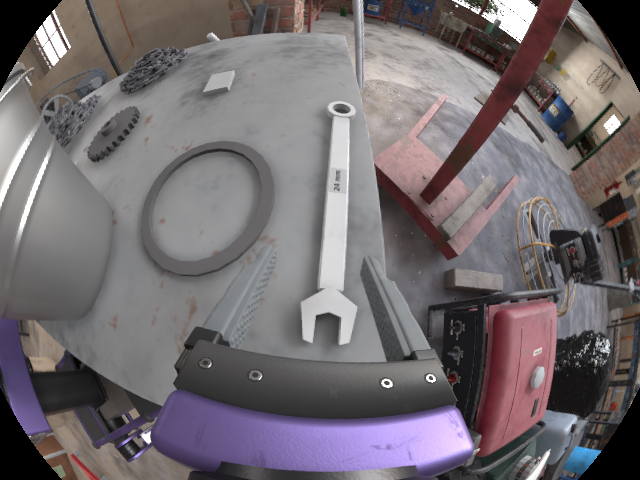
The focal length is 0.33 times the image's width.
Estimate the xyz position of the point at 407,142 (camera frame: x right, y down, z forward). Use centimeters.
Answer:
(51.6, -57.5, 108.9)

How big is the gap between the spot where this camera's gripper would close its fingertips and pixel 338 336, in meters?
0.075

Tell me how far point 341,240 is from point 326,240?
0.048ft

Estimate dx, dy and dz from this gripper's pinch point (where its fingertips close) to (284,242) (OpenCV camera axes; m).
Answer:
(-0.034, -0.014, 0.040)

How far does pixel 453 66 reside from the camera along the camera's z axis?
88.23 inches

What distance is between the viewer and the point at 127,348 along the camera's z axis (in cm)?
15.0

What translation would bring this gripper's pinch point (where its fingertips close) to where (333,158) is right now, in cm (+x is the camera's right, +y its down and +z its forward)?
(1.6, -11.3, 7.0)

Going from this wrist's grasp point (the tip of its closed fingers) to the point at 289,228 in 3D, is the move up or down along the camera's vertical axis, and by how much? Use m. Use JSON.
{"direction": "up", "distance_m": 0.028}

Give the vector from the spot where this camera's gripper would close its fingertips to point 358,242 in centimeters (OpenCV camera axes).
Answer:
(4.0, -1.4, 4.5)

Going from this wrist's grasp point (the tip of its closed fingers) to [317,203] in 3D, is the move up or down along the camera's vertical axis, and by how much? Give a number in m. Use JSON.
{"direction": "up", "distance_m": 0.056}

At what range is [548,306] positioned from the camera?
0.458 meters

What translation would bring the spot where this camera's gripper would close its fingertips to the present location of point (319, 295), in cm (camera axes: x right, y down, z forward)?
(0.0, 3.2, 1.5)

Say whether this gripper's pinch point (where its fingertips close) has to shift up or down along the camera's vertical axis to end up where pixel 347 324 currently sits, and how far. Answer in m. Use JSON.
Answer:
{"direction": "down", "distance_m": 0.057}

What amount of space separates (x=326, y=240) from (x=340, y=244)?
0.046 ft

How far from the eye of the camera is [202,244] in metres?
0.200

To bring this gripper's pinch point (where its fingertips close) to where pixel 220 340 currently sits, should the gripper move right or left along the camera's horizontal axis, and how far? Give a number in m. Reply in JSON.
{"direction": "left", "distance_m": 0.037}

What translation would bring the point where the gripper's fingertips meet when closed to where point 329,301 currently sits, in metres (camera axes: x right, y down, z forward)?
(0.009, 0.037, 0.014)

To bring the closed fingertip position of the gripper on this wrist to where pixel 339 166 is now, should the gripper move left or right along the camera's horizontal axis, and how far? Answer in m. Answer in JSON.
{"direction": "right", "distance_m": 0.023}

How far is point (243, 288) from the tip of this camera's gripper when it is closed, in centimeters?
7.6

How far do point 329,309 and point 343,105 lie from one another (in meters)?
0.285
